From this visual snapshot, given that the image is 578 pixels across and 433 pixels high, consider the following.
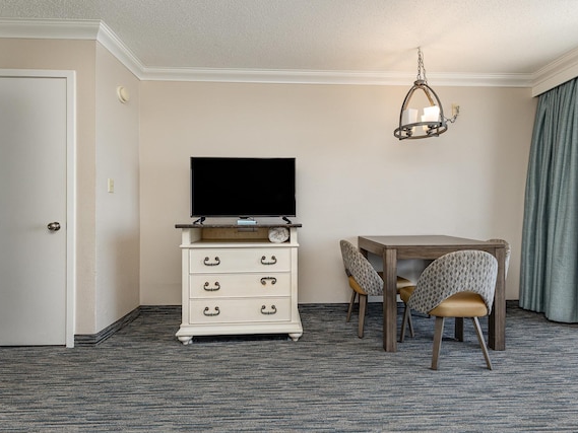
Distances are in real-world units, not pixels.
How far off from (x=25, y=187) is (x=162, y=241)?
3.99 ft

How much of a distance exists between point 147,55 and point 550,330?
430cm

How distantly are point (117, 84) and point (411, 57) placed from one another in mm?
2633

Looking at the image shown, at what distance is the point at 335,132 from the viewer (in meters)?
3.51

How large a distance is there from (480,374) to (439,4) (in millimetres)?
2448

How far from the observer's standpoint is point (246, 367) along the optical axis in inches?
88.3

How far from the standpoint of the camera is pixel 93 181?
262 centimetres

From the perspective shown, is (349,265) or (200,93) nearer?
(349,265)

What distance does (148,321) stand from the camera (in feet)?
10.6

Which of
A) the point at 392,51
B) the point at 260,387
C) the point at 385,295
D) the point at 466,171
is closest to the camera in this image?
the point at 260,387

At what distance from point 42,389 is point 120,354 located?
54 centimetres

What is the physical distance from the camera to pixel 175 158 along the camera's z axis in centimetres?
346

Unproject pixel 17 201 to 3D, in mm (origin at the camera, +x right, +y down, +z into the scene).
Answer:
(-2007, -113, 2558)

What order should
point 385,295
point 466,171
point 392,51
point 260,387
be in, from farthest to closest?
1. point 466,171
2. point 392,51
3. point 385,295
4. point 260,387

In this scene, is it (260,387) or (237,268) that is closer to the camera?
(260,387)

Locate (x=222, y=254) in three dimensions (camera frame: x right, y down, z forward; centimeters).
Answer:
(-52, 30, 272)

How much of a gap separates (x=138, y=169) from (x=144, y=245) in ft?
2.51

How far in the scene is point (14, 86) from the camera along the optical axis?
2.55m

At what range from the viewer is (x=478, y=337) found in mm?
2177

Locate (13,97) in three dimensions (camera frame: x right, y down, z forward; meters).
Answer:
(-2.03, -0.88, 2.55)

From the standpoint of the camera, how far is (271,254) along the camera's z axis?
9.04 ft

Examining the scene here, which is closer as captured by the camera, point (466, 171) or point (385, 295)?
point (385, 295)

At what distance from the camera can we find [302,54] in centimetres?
308
